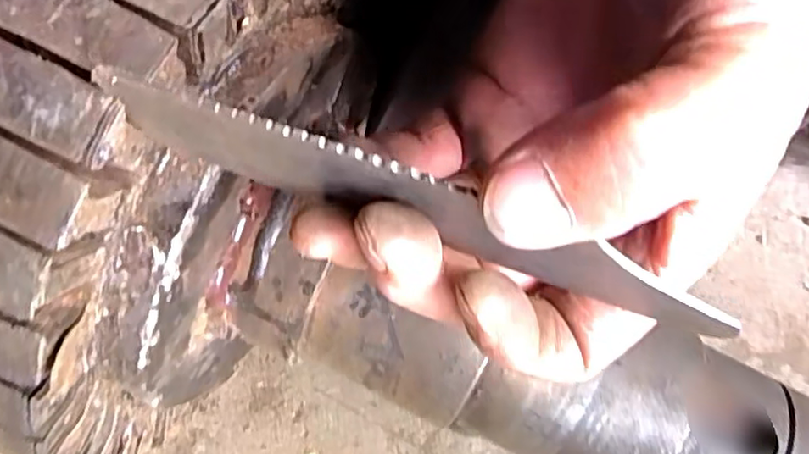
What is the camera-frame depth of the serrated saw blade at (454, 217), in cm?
15.0
